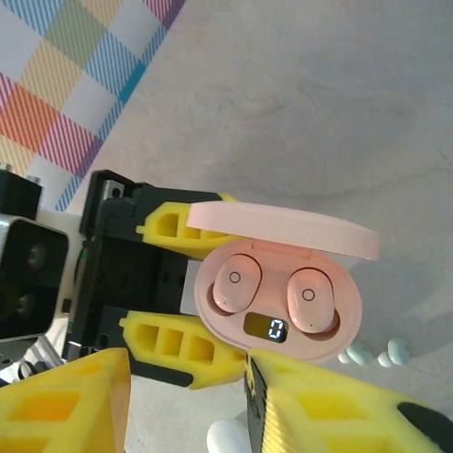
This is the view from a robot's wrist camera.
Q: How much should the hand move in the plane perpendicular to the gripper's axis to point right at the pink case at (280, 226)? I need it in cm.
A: right by 2.5cm and up by 2.9cm
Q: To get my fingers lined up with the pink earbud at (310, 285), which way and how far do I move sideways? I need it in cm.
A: right by 4.1cm
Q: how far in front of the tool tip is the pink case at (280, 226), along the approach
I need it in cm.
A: 2.2cm
